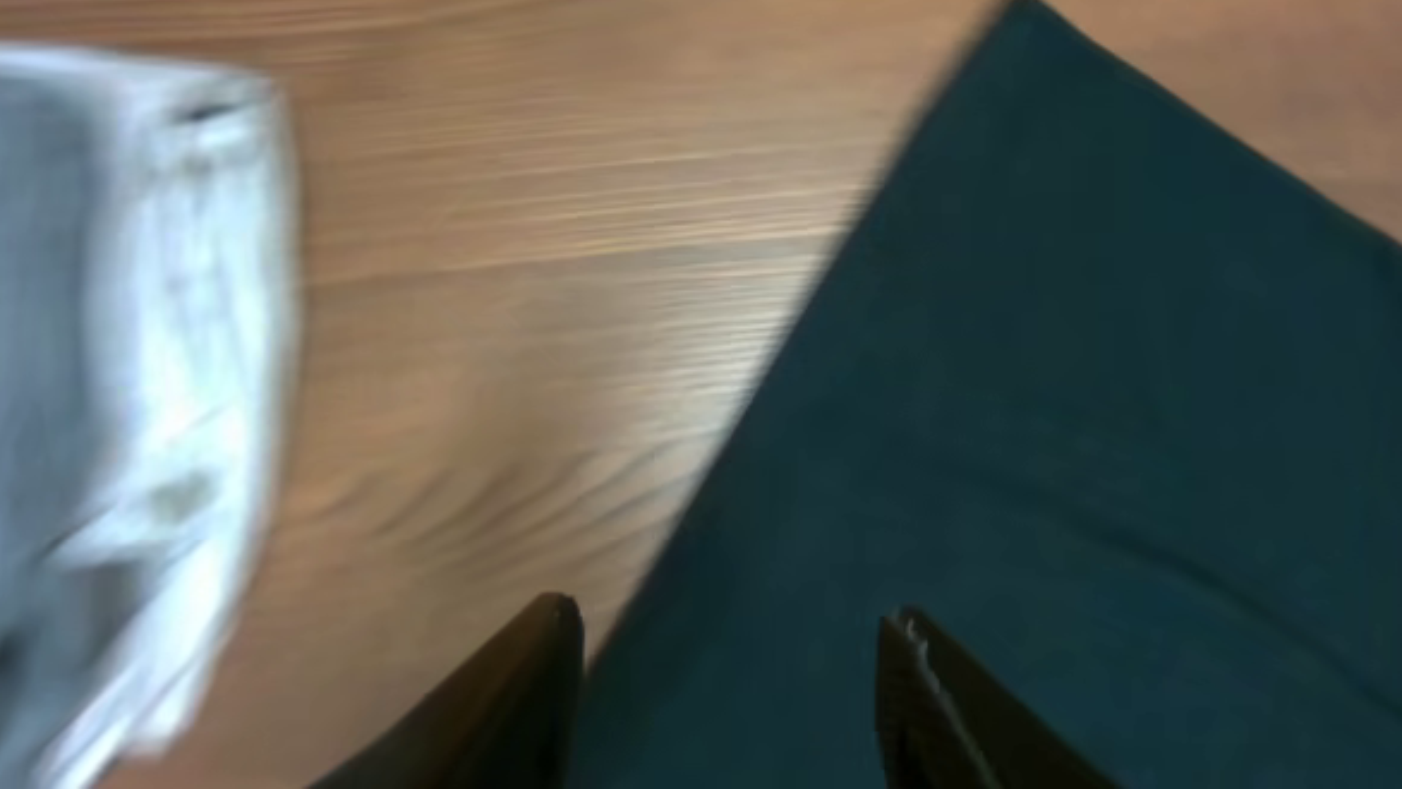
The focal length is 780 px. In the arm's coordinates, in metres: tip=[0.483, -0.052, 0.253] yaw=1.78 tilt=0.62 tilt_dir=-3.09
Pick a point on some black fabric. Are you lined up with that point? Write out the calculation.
Black fabric: at (1118, 432)
Spot straight below the gripper: (667, 525)
Gap right in the image: about 0.217 m
Gap up in the image: about 0.044 m
Image right, in the arm's axes = (cos(yaw), sin(yaw)) = (cos(1.78), sin(1.78)) = (-0.208, 0.978)
Image up, in the arm's axes = (-sin(yaw), cos(yaw)) = (-0.978, -0.208)
Move = gap right * image right + gap up * image up = 0.217 * (-0.208, 0.978) + 0.044 * (-0.978, -0.208) = (-0.088, 0.203) m
New position = tip + move = (0.483, -0.052) + (-0.088, 0.203) = (0.395, 0.151) m
Distance to move = sqrt((-0.088)^2 + 0.203^2) = 0.221 m
Lined up (within 0.02 m)? 0.221 >= 0.02, so no
